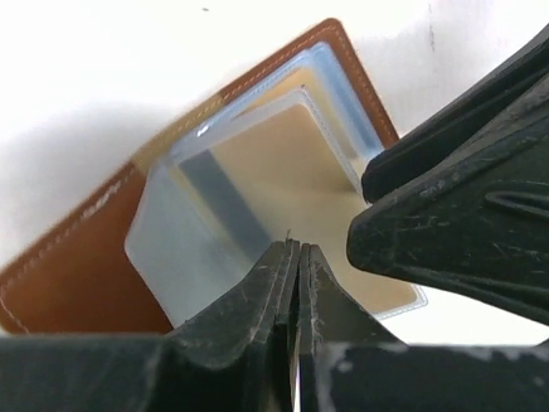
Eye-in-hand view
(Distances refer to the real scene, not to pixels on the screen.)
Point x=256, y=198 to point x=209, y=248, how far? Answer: 24 mm
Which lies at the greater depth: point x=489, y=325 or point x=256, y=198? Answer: point x=489, y=325
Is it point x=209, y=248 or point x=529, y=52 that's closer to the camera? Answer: point x=529, y=52
